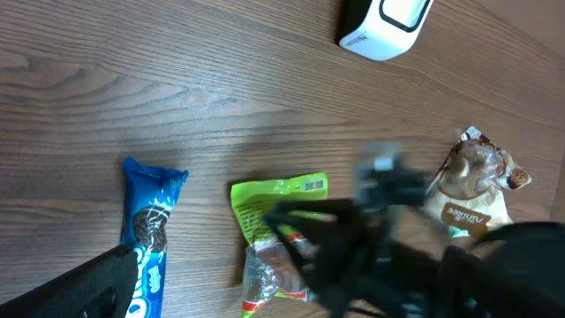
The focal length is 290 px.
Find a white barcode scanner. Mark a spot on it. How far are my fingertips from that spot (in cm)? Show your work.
Where the fingertips would meet: at (280, 261), depth ≈ 9.5 cm
White barcode scanner: at (388, 27), depth ≈ 34.7 cm
Forward = object depth - fingertip depth = 34.7 - 9.5 = 25.2 cm
Right of the fingertips ≈ 12.9 cm
Down from the fingertips ≈ -19.5 cm
Distance = sqrt(forward^2 + right^2 + down^2) = sqrt(25.2^2 + 12.9^2 + (-19.5)^2) = 34.4 cm
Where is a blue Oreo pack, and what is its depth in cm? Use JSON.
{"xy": [146, 238], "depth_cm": 26.4}
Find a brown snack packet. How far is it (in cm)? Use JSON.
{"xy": [472, 194], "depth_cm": 47.6}
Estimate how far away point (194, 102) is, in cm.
31.0
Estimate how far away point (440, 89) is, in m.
0.50
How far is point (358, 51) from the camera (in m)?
0.40
